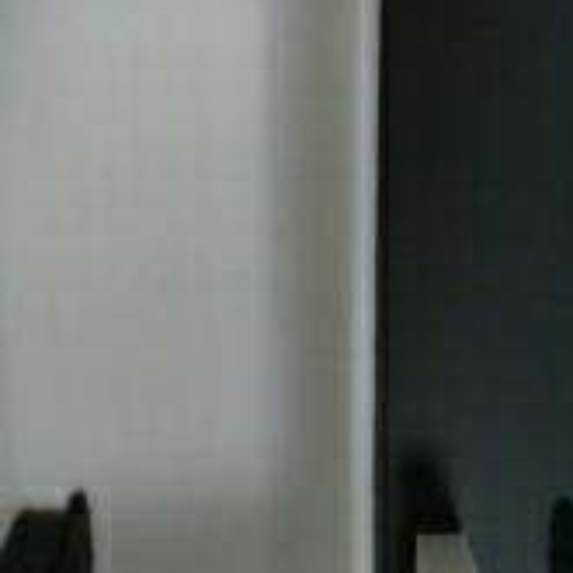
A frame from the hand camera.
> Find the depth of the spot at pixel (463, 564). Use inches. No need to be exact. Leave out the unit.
9
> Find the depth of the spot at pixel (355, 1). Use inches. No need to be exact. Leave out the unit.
8
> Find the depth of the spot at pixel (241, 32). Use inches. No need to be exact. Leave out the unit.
8
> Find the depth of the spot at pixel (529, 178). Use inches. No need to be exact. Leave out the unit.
9
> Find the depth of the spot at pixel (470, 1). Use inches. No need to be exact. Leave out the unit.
8
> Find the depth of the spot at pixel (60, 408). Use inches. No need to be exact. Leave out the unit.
9
